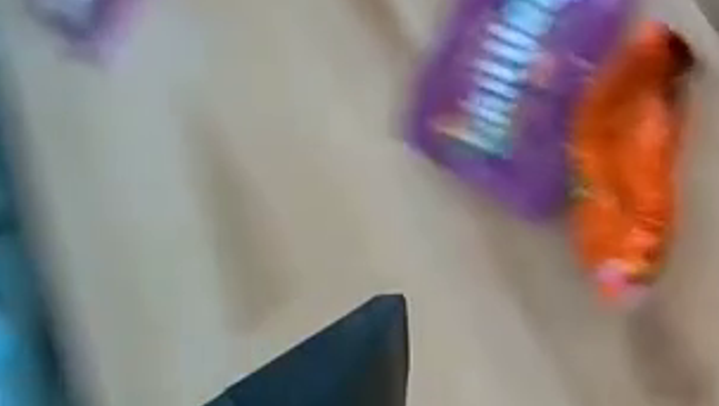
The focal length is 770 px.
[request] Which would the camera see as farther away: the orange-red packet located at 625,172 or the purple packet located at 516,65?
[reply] purple packet
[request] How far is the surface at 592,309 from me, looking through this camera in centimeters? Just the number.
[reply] 22.4
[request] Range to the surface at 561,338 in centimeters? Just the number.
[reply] 23.0
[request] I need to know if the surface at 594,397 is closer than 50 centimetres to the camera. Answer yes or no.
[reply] Yes.
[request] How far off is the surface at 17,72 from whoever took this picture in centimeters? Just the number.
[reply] 45.4
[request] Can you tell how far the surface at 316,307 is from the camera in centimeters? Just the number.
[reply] 29.8
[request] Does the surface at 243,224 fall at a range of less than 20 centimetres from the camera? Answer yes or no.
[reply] No.
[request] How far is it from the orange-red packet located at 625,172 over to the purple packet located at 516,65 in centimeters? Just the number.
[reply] 5.7
